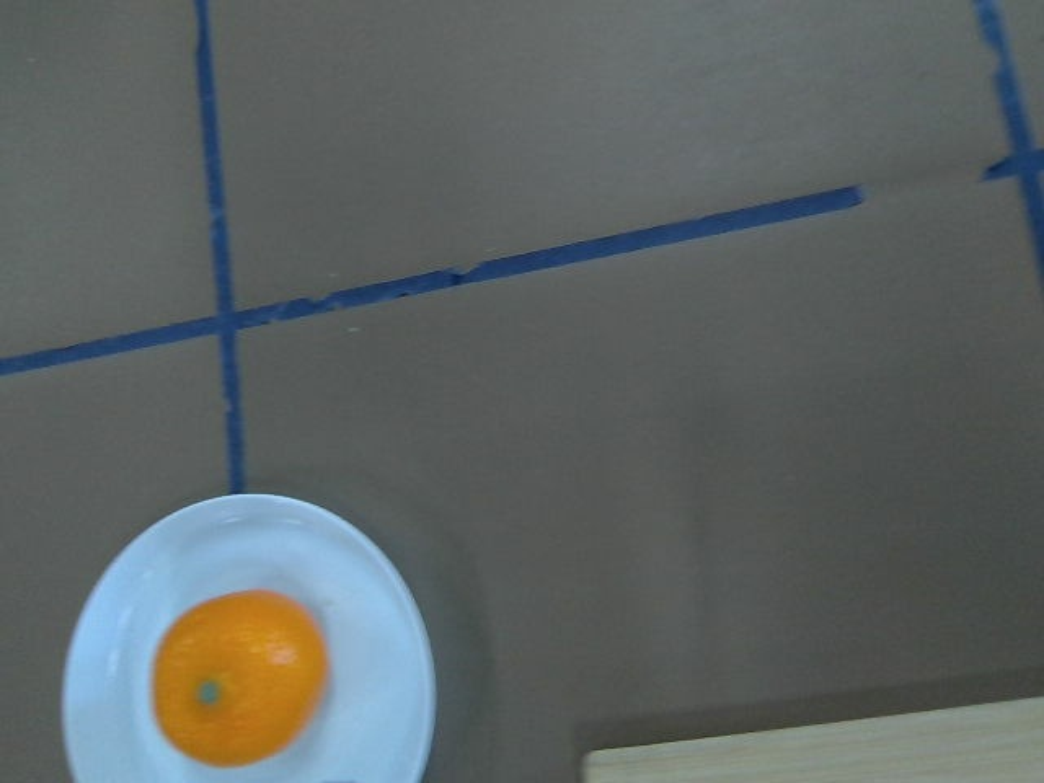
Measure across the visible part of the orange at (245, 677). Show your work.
Real size ~ 7.6 cm
Edges: (154, 677), (325, 677)
Apparent size = 325 - 154 = 171 px
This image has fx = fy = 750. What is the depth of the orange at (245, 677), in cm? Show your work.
Depth = focal length * real size / apparent size = 750 * 7.6 / 171 = 33.3 cm
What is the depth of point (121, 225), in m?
0.425
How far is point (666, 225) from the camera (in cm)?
37.1
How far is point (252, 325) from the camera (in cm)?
40.4
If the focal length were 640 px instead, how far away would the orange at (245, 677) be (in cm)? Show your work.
Depth = focal length * real size / apparent size = 640 * 7.6 / 171 = 28.4 cm
